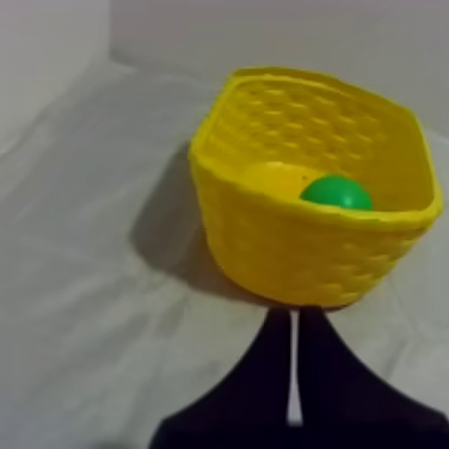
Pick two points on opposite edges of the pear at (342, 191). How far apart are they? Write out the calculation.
Actual size ≈ 5.7 cm
Edge pixels: (308, 185), (369, 196)
Apparent size = √((369 − 308)² + (196 − 185)²) = 62 px
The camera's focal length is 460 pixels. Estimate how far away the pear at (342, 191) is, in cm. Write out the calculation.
Depth = focal length × actual size / apparent size = 460 × 5.7 / 62 = 42.3 cm
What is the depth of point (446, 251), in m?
0.469
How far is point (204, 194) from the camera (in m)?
0.326
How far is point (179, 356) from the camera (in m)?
0.316
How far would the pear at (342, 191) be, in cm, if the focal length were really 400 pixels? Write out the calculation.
Depth = focal length × actual size / apparent size = 400 × 5.7 / 62 = 36.8 cm
